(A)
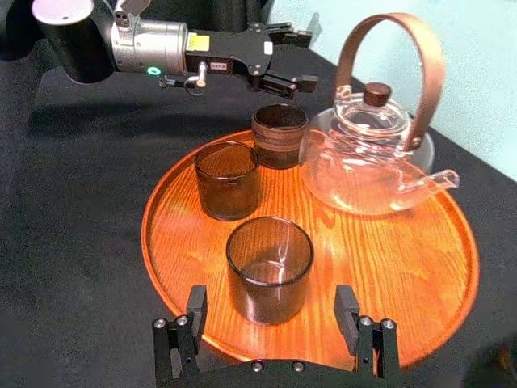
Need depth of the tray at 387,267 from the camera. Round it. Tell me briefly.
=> Roughly 12 inches.
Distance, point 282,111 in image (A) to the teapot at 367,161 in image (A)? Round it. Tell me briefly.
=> roughly 6 inches
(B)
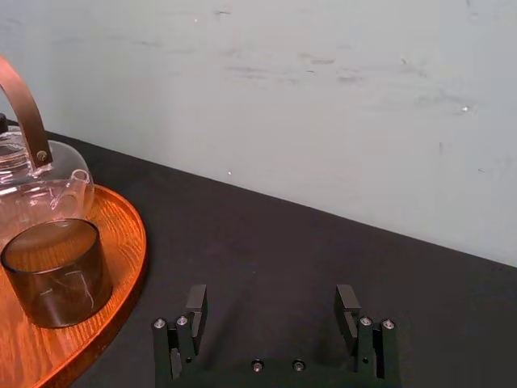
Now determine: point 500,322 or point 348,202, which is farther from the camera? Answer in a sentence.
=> Point 348,202 is deeper.
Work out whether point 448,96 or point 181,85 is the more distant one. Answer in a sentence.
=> Point 181,85 is the more distant one.
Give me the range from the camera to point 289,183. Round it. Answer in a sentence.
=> That's 16 inches.
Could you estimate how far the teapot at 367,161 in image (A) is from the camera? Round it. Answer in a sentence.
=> It's roughly 12 inches from the lens.
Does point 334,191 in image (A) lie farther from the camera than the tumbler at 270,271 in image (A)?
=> yes
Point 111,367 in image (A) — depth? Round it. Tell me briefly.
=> Close to 9 inches.
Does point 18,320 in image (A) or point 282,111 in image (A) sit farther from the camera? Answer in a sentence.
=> Point 282,111 in image (A) is farther.
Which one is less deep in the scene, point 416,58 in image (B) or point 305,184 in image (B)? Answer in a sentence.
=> Point 416,58 in image (B) is nearer the lens.
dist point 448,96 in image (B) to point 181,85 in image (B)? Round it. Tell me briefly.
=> Somewhere around 12 inches.
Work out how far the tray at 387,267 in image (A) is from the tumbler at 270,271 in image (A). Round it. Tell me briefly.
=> Close to 4 inches.
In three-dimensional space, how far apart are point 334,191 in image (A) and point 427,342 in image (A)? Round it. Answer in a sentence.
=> It's about 6 inches.
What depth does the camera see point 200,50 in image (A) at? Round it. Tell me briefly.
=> 14 inches.
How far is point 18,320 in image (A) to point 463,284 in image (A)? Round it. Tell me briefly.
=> Just about 15 inches.
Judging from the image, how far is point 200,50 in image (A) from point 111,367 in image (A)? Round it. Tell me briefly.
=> About 13 inches, straight-line.
